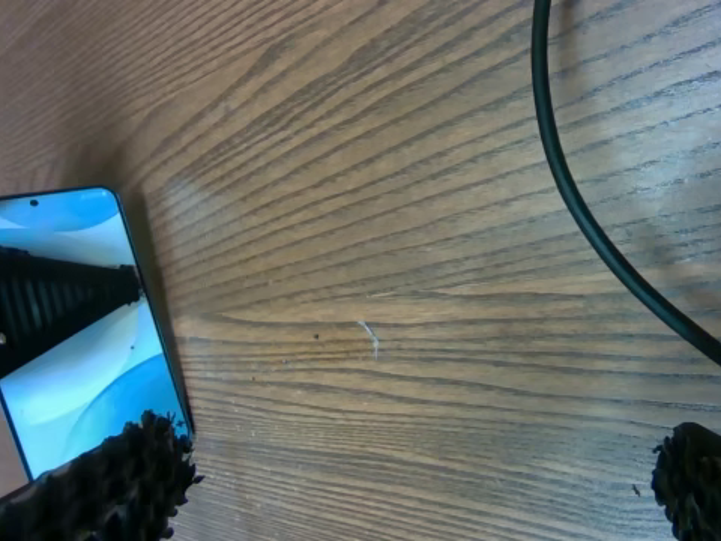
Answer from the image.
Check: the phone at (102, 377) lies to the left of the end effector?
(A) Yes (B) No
A
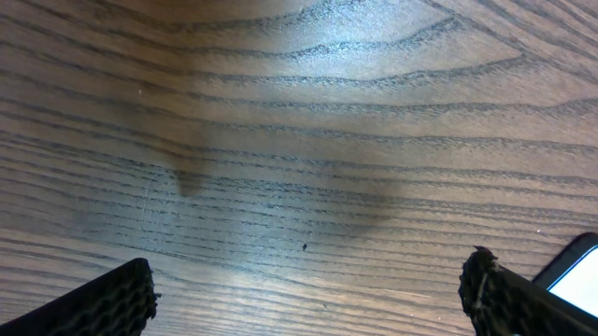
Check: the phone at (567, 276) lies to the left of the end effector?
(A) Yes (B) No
B
